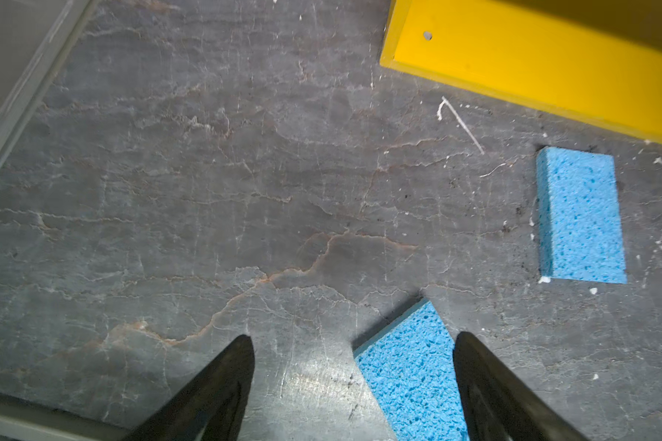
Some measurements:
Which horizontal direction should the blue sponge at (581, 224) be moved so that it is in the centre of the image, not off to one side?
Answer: Left
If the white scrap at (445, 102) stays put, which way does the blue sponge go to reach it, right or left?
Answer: Left
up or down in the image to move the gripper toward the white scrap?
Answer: Up
